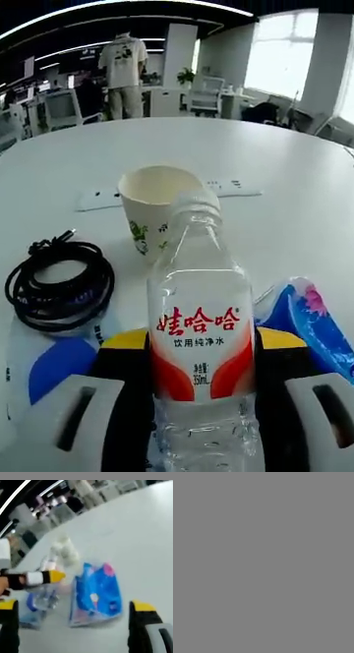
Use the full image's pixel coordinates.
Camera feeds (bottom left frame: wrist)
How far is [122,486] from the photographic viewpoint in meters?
2.222

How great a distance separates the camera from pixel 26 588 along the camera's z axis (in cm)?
17.4

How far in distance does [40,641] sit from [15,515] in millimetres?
5669

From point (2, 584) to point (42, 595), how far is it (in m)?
0.100

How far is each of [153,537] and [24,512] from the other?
18.500 feet

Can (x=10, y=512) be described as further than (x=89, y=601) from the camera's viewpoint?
Yes

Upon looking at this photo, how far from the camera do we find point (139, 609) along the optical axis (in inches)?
3.28

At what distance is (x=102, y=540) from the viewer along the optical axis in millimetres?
384

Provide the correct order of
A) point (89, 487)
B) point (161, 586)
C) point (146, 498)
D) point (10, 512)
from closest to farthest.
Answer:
point (161, 586) → point (146, 498) → point (89, 487) → point (10, 512)

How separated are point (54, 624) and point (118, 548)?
0.853ft

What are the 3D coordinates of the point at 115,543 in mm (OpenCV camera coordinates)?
(93, -70, 326)

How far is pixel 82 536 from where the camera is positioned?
0.503m

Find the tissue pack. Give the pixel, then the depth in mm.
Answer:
(95, 594), 208 mm

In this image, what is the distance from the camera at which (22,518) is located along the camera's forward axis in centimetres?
421.3

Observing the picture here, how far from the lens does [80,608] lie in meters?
0.214

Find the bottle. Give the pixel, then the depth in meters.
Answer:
(41,596), 0.218 meters

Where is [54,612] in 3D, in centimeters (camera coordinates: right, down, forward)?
(-7.2, 11.3, 23.8)

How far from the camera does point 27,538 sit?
308.0 cm

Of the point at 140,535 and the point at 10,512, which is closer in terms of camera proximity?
the point at 140,535
